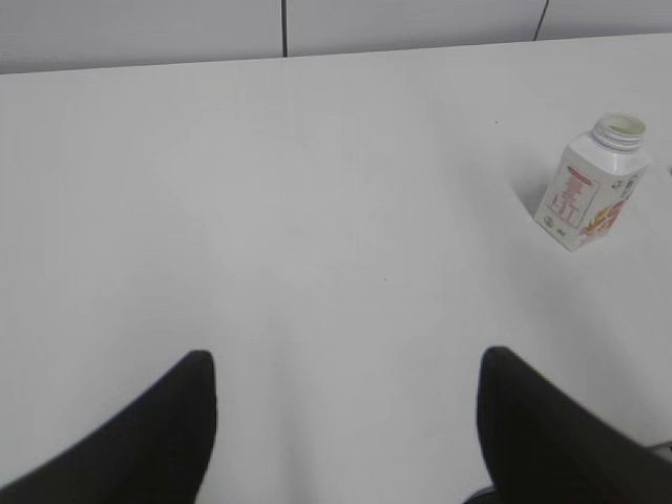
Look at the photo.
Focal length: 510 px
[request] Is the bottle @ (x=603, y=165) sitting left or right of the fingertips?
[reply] Right
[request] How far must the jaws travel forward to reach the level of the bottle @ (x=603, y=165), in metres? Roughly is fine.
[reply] 0.28 metres
